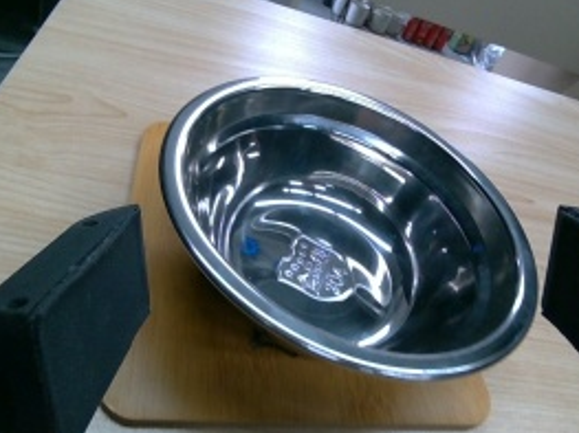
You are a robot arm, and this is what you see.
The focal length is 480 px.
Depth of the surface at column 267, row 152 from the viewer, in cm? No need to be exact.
20

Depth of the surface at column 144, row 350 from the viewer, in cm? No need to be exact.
15

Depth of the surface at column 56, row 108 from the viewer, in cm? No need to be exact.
22

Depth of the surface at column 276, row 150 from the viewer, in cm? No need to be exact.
21

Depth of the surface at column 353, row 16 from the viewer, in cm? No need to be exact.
206

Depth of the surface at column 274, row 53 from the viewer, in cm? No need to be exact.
33

